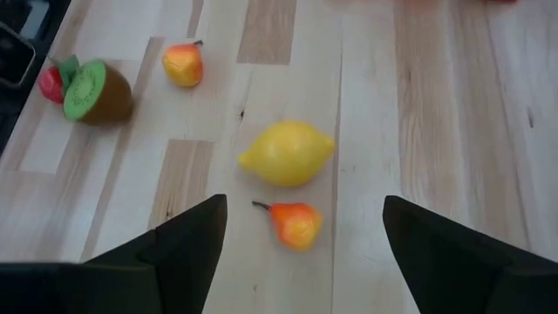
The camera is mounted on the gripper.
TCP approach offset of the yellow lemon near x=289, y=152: 70 mm
